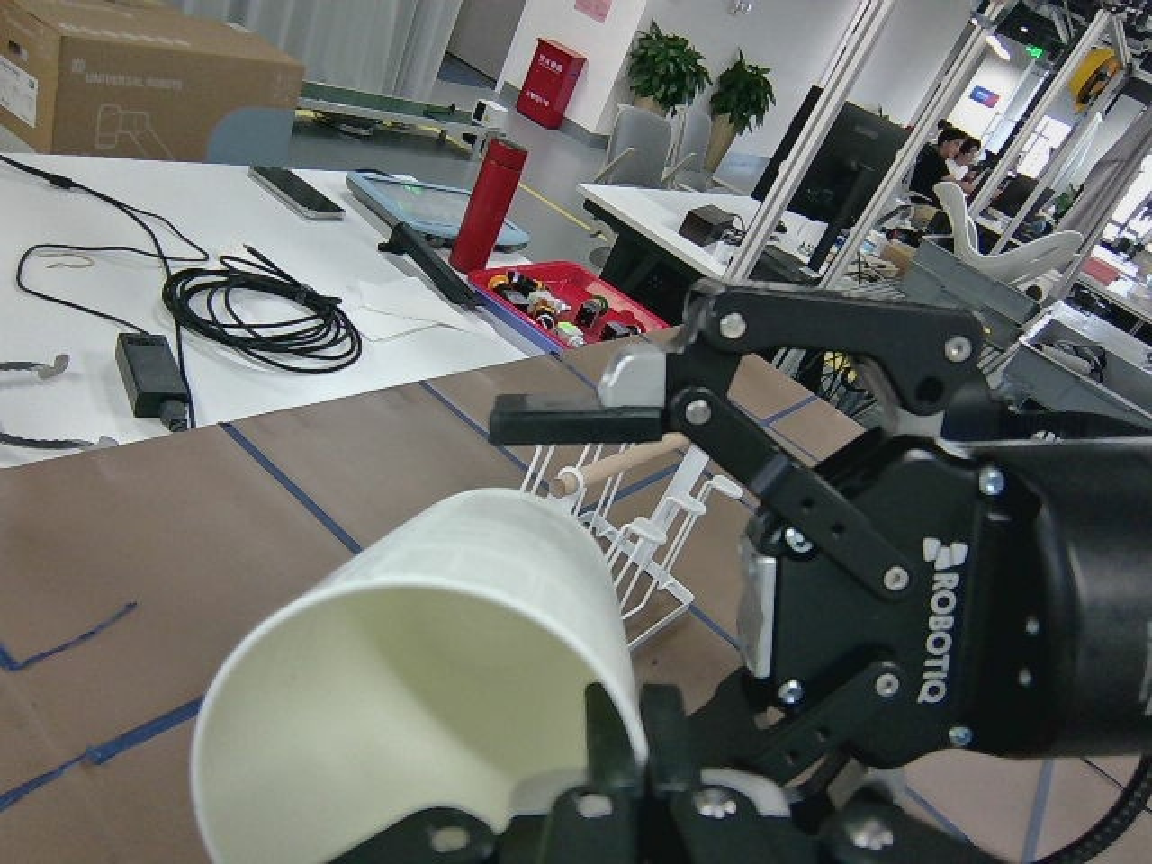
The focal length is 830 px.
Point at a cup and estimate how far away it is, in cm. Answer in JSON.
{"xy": [422, 683], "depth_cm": 20.5}
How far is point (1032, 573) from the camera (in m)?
0.173
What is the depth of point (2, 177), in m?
1.048
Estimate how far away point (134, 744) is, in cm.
46.4
